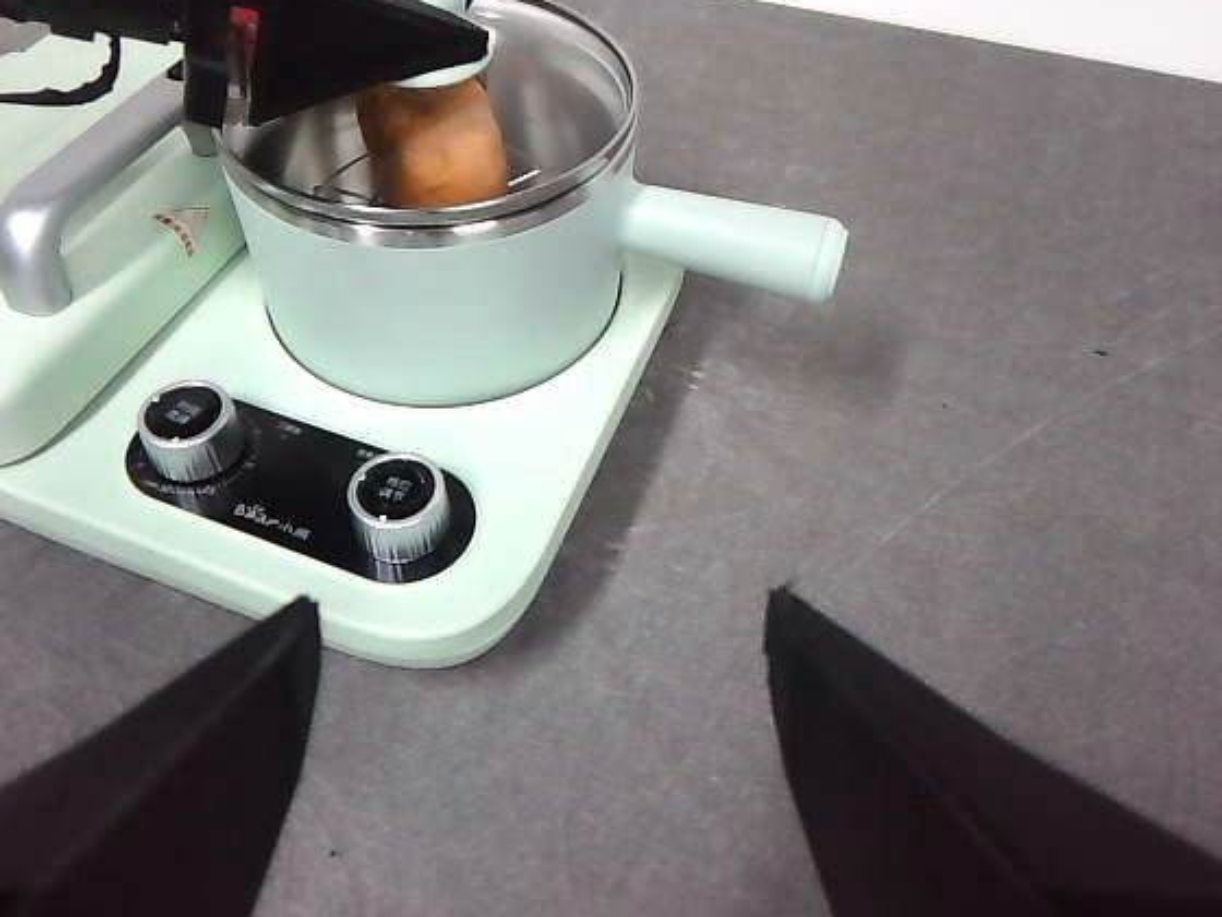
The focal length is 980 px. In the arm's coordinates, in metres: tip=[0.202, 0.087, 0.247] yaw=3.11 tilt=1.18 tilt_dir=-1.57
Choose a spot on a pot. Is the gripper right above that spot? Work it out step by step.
Pot: at (463, 304)
Going straight down, the gripper lands: below the image
Gap right in the image ~ -0.035 m
Gap up in the image ~ 0.200 m
Image right, in the arm's axes = (cos(yaw), sin(yaw)) = (cos(3.11), sin(3.11)) = (-1.000, 0.032)
Image up, in the arm's axes = (-sin(yaw), cos(yaw)) = (-0.032, -1.000)
Move = gap right * image right + gap up * image up = -0.035 * (-1.000, 0.032) + 0.200 * (-0.032, -1.000) = (0.029, -0.201) m
Target = tip + move = (0.202, 0.087) + (0.029, -0.201) = (0.231, -0.114) m
Distance to move = sqrt(0.029**2 + (-0.201)**2) = 0.203 m
Lined up (within 0.02 m)? 0.203 >= 0.02, so no
